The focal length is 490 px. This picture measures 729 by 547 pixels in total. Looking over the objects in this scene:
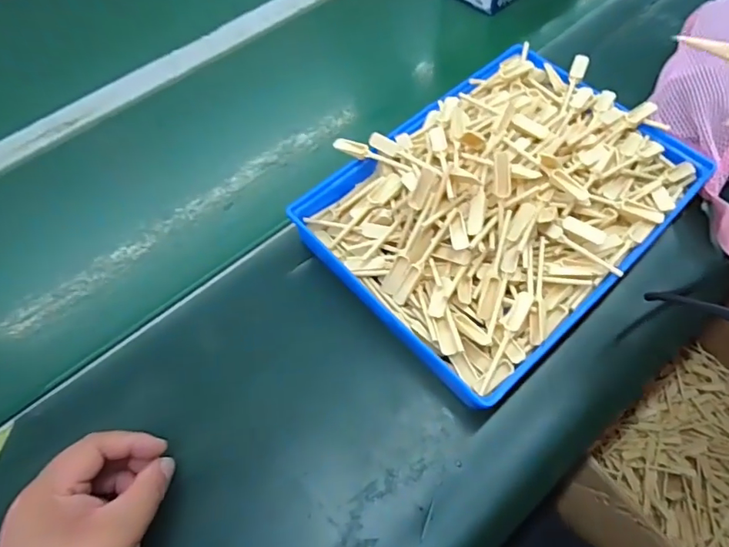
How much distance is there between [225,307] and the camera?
419 mm

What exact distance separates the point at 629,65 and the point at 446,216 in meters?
0.39

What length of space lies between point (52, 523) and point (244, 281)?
214 mm

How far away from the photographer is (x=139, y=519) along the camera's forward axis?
315 millimetres

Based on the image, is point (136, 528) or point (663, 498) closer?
point (136, 528)

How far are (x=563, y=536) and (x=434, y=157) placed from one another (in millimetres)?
443

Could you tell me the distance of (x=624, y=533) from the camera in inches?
20.12

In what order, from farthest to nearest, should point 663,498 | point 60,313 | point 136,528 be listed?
point 60,313 → point 663,498 → point 136,528

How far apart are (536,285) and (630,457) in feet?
1.69

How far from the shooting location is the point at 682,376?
2.585 feet

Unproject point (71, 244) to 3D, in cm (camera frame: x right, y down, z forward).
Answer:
(-48.4, -4.8, 81.7)

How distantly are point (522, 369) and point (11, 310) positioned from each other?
0.73 metres

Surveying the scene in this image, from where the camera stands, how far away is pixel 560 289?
1.290 ft

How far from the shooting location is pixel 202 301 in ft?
1.38

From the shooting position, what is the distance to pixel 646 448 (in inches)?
29.38

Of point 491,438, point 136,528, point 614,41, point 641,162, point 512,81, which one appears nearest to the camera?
point 136,528

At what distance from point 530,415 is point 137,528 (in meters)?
0.29

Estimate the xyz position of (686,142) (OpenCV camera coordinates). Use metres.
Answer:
(0.304, -0.124, 0.458)

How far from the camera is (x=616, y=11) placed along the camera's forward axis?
2.077 feet

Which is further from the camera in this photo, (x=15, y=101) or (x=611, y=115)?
(x=15, y=101)

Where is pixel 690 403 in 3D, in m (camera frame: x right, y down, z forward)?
(0.522, 0.208, 0.778)

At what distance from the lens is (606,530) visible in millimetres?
524

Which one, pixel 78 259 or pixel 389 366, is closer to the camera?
pixel 389 366
